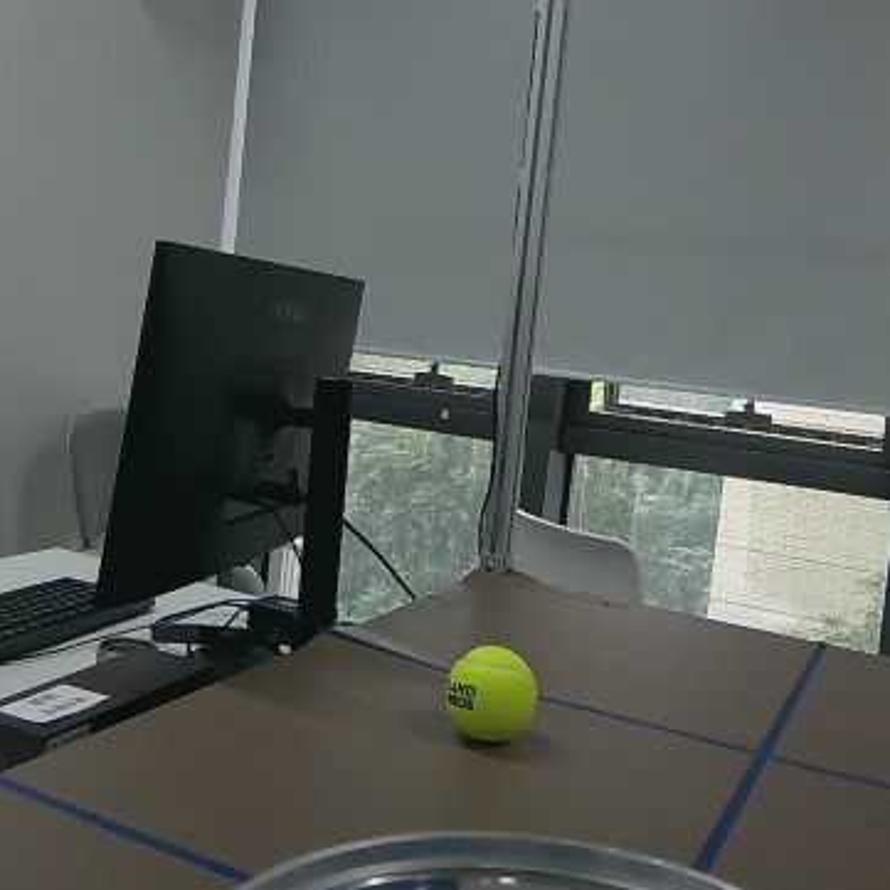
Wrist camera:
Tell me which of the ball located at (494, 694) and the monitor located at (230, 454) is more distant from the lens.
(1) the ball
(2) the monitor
(2)
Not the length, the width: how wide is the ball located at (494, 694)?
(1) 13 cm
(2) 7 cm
(2)
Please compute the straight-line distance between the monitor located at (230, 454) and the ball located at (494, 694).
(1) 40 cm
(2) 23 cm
(1)
